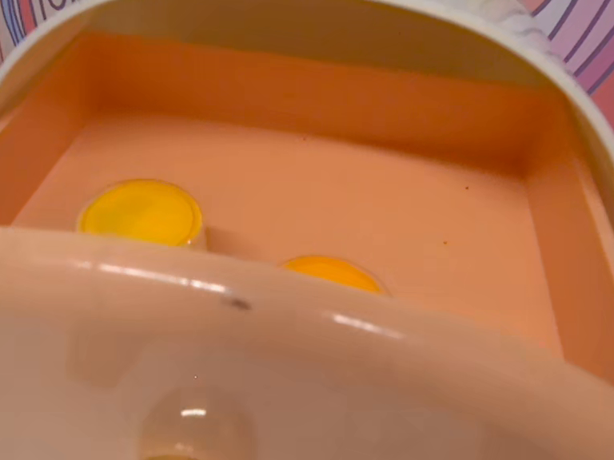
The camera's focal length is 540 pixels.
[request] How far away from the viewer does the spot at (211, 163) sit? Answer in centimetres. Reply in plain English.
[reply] The spot at (211, 163) lies at roughly 21 cm from the camera.
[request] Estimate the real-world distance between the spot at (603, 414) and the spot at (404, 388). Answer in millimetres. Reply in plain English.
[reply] Between the spot at (603, 414) and the spot at (404, 388), the distance is 26 mm.
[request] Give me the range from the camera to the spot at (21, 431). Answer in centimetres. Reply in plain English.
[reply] The distance from the camera to the spot at (21, 431) is 8 cm.
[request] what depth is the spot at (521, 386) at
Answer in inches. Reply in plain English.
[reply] Measured from the camera, the spot at (521, 386) is 3 in away.
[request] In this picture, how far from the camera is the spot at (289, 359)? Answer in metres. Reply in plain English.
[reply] The spot at (289, 359) has a depth from the camera of 0.07 m.
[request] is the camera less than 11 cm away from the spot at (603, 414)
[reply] Yes.
